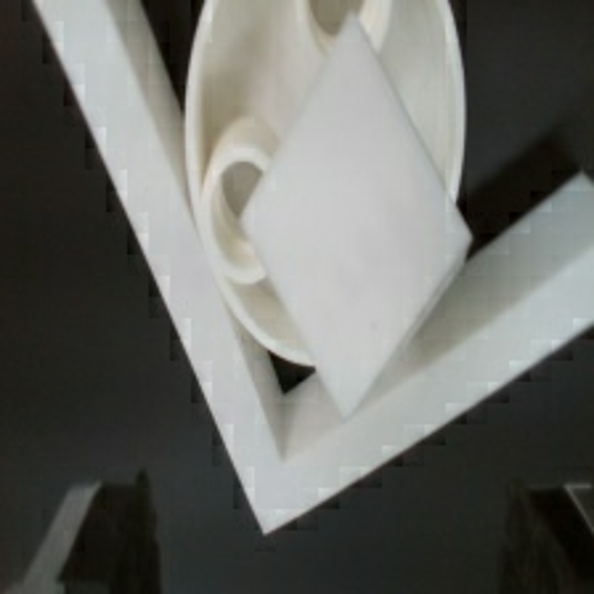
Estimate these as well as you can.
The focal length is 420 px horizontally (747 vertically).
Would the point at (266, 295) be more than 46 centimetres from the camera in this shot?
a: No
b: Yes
a
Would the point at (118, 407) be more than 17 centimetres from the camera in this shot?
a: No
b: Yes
b
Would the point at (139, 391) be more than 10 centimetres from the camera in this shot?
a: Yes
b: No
a
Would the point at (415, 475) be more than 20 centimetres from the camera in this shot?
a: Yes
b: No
a
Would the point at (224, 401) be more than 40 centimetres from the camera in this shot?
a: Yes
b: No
b
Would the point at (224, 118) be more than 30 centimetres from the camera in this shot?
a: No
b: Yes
a
